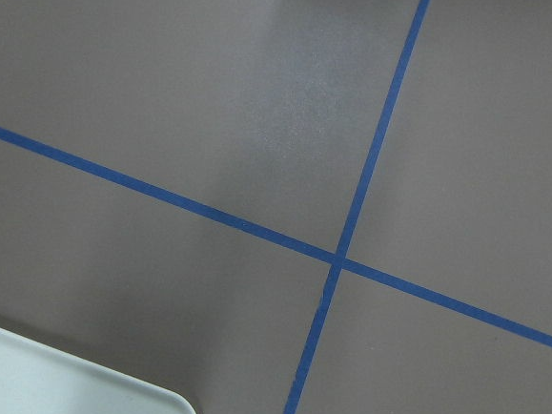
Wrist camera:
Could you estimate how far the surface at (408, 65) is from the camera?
45.7 centimeters
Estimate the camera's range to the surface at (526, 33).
48.3 centimeters
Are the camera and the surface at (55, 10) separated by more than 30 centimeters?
yes
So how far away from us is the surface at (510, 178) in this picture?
44.4 centimeters
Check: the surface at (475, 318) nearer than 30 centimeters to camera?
no
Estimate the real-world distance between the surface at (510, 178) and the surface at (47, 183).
44.3 centimeters
